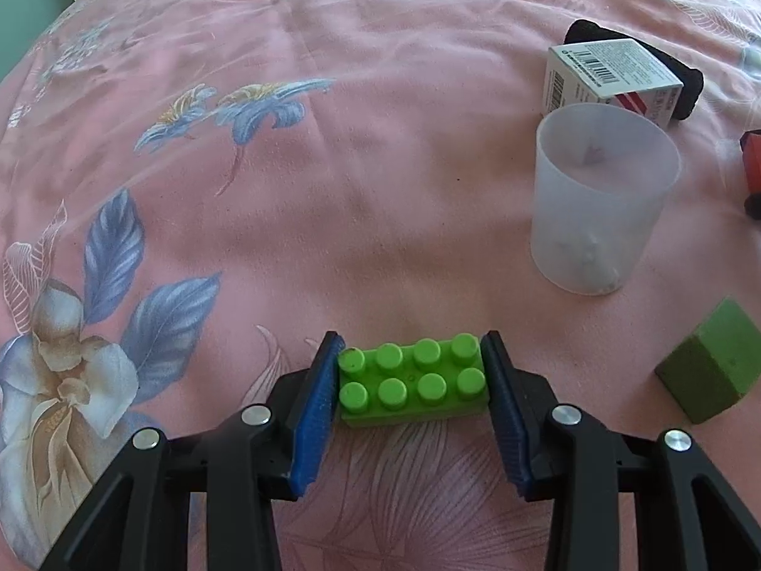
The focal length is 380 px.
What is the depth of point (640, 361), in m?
0.12
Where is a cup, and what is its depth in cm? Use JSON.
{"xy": [607, 166], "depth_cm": 12.9}
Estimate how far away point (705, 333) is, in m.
0.09
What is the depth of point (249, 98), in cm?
19.4
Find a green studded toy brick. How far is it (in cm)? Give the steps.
Position in the image: (430, 378)
Edge pixels: (339, 390), (483, 372)
Size in pixels = √((483 - 339)² + (390 - 372)²) = 145 px
True size ≈ 4.0 cm
Depth = focal length · true size / size in pixels = 380 · 4.0 / 145 = 10.5 cm
